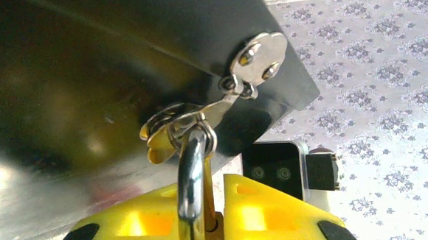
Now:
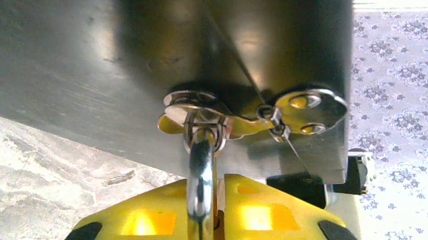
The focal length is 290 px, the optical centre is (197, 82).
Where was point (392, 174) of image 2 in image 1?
[350, 147]
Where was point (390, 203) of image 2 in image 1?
[351, 174]
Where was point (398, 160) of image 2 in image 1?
[353, 133]
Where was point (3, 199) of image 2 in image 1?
out of view
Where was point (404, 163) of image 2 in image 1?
[359, 136]
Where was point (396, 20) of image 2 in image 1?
[338, 4]
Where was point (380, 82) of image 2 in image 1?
[330, 64]
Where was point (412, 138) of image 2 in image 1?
[363, 111]
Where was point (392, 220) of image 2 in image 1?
[355, 189]
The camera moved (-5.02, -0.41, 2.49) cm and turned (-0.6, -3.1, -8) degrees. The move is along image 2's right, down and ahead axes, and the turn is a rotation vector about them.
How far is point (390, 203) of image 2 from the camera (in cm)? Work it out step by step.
Match in image 1: (351, 174)
Lens distortion: small
Corrected for the turn = (351, 174) rotated by (0.6, 3.1, 8) degrees = (356, 195)
Shift in x = 356 − 390 = -34 px
Pixels from centre = 356 − 197 = 159 px
Depth = (focal length × move right − pixels from centre × move ahead) ÷ shift = (290 × (-5.02) − 159 × 2.49) ÷ (-34) = (-1455.8 − 395.91) ÷ (-34) = -1851.71 ÷ (-34) = 54.5 cm
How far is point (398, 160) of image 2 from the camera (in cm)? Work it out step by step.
Match in image 1: (353, 133)
Lens distortion: small
Corrected for the turn = (353, 133) rotated by (0.6, 3.1, 8) degrees = (365, 154)
Shift in x = 365 − 398 = -33 px
Pixels from centre = 365 − 197 = 168 px
Depth = (focal length × move right − pixels from centre × move ahead) ÷ shift = (290 × (-5.02) − 168 × 2.49) ÷ (-33) = (-1455.8 − 418.32) ÷ (-33) = -1874.12 ÷ (-33) = 56.8 cm
